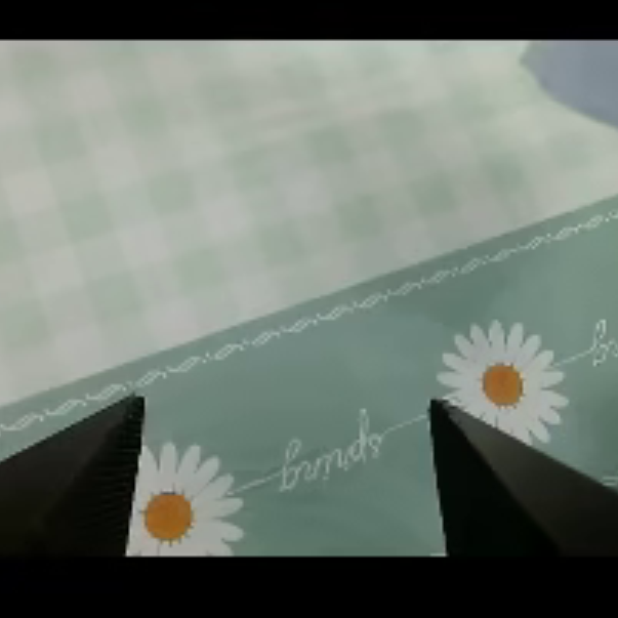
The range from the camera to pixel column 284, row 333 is 63.4 cm.
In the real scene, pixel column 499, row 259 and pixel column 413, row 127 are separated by 15.1 cm, point to point.
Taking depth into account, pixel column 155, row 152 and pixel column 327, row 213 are 16.4 cm apart.
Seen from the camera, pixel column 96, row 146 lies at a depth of 65.3 cm.
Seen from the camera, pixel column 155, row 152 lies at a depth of 65.9 cm.
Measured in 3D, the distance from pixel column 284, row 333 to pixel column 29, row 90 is 31.6 cm.
